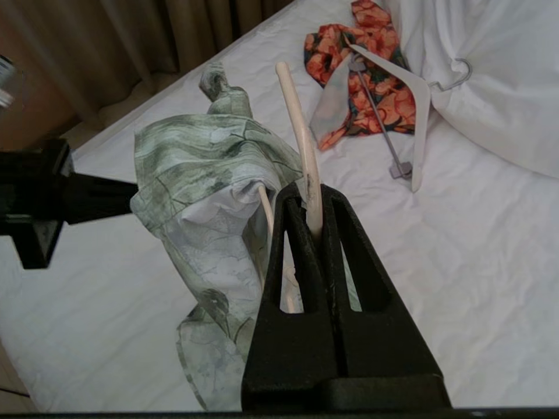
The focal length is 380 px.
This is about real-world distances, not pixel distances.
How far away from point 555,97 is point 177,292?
0.836 m

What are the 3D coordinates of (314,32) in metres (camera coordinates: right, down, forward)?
(0.094, -0.478, 1.013)

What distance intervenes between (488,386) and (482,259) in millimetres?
243

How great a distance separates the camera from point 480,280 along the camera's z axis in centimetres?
74.7

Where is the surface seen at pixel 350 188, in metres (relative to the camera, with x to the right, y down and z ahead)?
(0.161, -0.046, 0.850)

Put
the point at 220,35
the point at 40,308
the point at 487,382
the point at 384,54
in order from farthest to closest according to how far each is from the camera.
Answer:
the point at 220,35 → the point at 384,54 → the point at 40,308 → the point at 487,382

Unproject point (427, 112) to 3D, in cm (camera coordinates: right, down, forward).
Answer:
(34.1, -22.3, 85.8)

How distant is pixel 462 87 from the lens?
0.832 meters

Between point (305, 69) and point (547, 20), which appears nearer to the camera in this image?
point (547, 20)

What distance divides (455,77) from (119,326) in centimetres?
89.7

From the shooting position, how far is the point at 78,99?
1.820 metres

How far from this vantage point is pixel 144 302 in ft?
2.511

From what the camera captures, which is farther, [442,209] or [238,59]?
[238,59]

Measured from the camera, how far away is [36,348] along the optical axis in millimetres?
740

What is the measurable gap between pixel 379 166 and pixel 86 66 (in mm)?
1576

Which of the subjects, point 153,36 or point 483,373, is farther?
point 153,36

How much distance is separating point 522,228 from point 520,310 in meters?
0.178

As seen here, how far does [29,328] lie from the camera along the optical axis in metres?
0.756

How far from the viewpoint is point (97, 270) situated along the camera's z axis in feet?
2.620

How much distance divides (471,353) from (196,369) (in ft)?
1.690

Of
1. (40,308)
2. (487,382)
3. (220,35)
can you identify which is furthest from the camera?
(220,35)

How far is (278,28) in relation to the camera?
1.087 m

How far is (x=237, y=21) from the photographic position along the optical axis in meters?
1.815
